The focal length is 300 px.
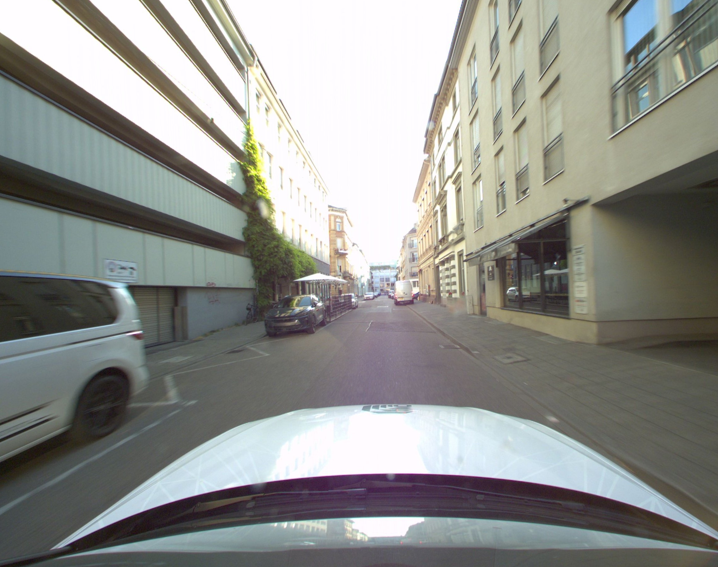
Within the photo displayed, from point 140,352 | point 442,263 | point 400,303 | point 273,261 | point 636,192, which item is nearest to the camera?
point 140,352

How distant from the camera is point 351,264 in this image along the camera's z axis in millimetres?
66718

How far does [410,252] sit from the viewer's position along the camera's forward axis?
182 ft

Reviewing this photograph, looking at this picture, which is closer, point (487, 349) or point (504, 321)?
point (487, 349)

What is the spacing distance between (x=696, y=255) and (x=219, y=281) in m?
15.3

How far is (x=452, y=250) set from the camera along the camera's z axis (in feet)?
63.9

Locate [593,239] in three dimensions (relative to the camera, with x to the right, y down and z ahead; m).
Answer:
(5.06, -0.93, 6.18)

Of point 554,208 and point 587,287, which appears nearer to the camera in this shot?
point 587,287

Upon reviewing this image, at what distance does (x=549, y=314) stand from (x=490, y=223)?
18.0 ft

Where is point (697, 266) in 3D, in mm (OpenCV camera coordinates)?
(7252, -357, 5949)

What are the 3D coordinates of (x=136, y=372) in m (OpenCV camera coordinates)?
(-2.92, 1.17, 4.24)

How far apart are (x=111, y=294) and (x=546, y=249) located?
1141 cm

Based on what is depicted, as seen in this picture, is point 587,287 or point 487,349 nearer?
point 587,287

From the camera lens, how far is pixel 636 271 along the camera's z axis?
6.06m

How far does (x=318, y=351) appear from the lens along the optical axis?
27.6 ft

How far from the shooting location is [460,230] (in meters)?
17.1

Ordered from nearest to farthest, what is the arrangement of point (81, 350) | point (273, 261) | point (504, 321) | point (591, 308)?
point (81, 350), point (591, 308), point (504, 321), point (273, 261)

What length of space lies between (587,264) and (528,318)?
3.28 meters

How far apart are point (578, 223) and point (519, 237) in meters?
1.83

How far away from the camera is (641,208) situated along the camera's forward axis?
606 cm

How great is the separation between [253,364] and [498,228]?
32.4 ft

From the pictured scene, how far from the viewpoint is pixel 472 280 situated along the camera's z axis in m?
15.4

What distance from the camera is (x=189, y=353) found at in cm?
931
